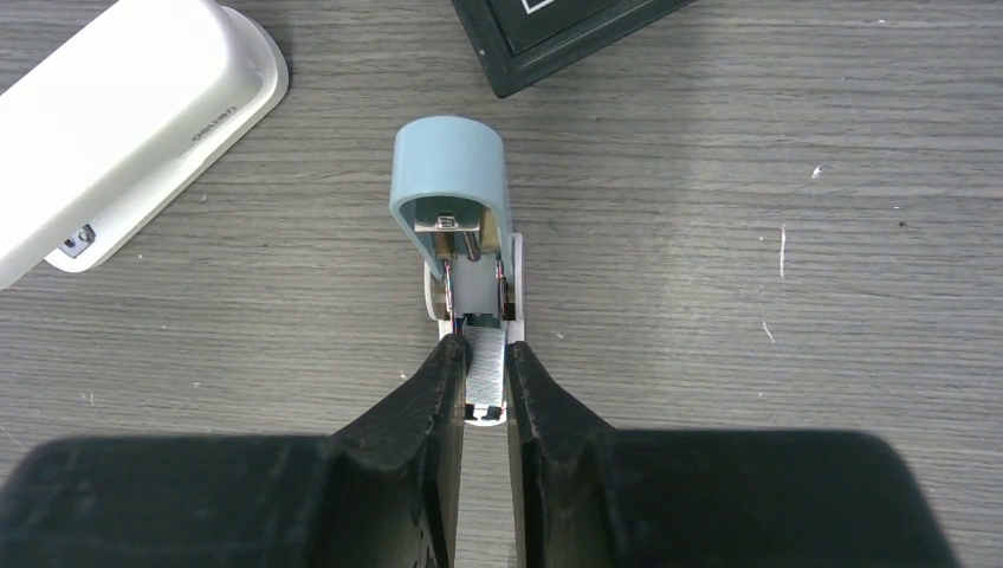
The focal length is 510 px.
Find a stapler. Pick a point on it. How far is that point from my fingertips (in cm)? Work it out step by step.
Where the fingertips would meet: pixel (485, 352), depth ≈ 14.9 cm
Stapler: pixel (157, 85), depth ≈ 12.1 cm
Ahead = object depth − fingertip depth = 12.1 − 14.9 = -2.8 cm
Right of the fingertips ≈ -7.8 cm
Down from the fingertips ≈ -6.7 cm
Total distance = √(ahead² + right² + down²) = √((-2.8)² + (-7.8)² + (-6.7)²) = 10.7 cm
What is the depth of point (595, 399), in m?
0.175
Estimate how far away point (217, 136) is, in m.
0.151
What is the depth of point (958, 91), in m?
0.142
